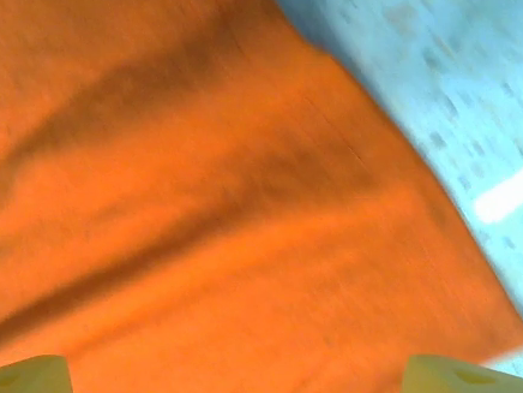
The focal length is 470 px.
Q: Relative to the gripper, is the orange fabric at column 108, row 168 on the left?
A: yep
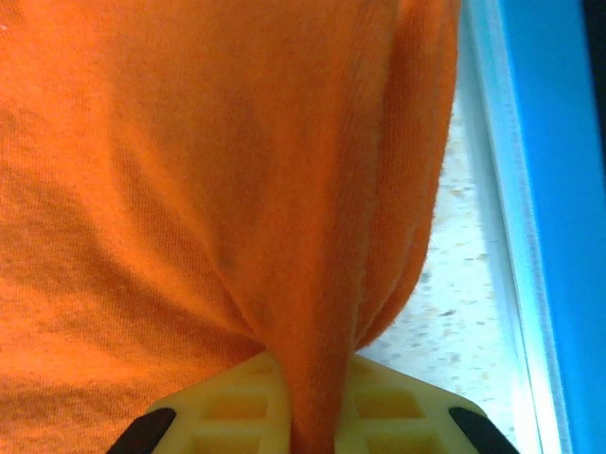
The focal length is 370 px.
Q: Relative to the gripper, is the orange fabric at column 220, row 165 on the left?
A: yep
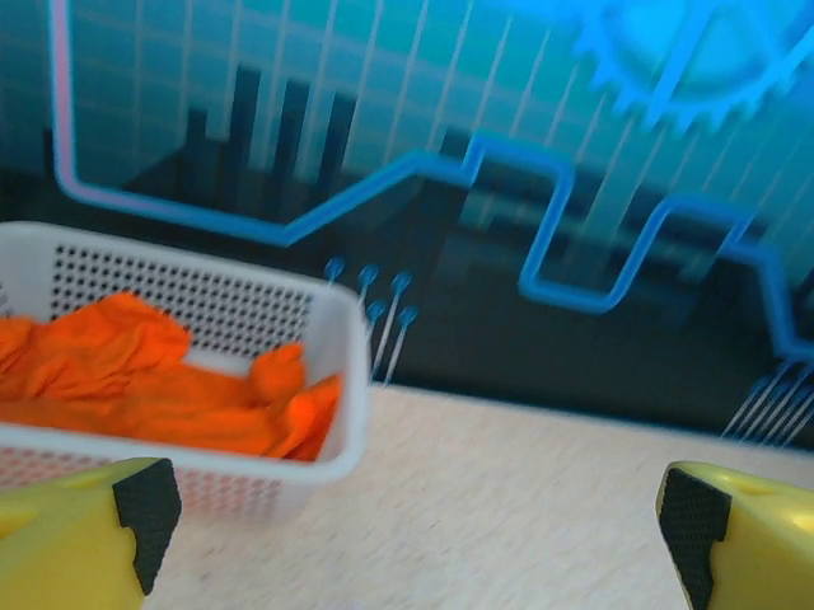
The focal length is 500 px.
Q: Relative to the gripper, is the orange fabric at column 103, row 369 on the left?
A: yep
